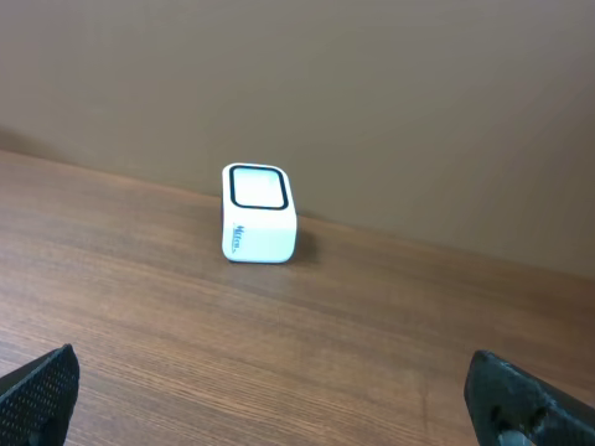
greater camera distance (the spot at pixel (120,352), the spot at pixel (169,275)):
spot at pixel (169,275)
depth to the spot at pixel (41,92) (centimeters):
64
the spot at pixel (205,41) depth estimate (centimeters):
56
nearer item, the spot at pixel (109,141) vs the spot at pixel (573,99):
spot at pixel (573,99)
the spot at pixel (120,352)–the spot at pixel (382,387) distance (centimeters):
22
